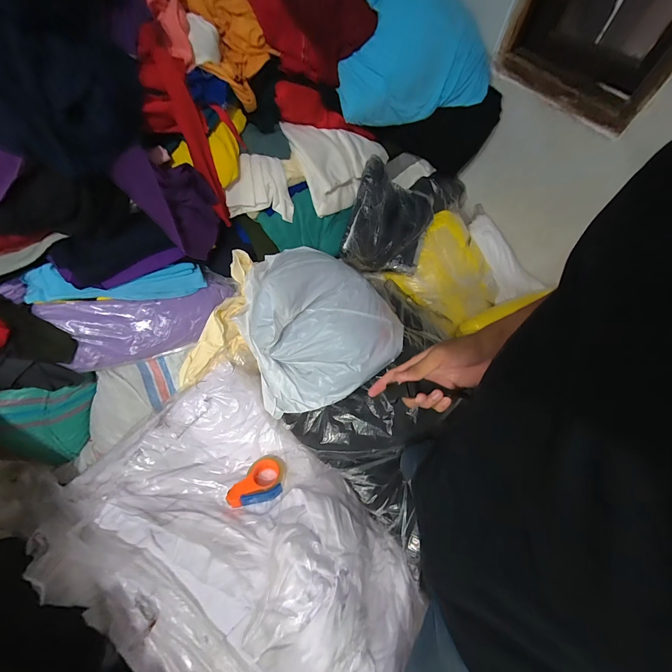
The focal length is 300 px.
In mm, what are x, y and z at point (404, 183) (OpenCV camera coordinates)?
(272, -603, 1175)

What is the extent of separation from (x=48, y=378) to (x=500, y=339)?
1.036 metres

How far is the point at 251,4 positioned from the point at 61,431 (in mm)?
1275

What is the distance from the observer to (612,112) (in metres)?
0.742

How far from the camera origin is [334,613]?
0.693m

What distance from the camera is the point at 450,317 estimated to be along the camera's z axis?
1.192m

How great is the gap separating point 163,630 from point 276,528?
32.1 centimetres

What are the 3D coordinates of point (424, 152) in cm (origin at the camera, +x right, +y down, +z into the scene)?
(31.7, -65.7, 106.3)

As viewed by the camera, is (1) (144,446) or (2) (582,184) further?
(2) (582,184)

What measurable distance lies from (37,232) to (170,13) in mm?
531

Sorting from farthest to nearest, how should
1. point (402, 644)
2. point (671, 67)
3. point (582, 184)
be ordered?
1. point (582, 184)
2. point (402, 644)
3. point (671, 67)

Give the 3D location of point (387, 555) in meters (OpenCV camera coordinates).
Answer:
(0.152, 0.644, 0.875)

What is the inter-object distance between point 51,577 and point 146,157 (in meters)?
1.034

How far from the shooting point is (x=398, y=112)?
0.895 m

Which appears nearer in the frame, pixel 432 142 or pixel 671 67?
pixel 671 67

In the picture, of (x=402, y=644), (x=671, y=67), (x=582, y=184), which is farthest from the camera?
(x=582, y=184)

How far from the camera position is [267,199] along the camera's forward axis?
2.974 ft

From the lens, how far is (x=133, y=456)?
2.820ft

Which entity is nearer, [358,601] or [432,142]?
[358,601]

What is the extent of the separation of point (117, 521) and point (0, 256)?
711mm

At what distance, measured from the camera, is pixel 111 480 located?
830 mm

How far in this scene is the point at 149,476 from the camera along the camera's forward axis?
0.857m

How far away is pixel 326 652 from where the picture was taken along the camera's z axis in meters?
0.665
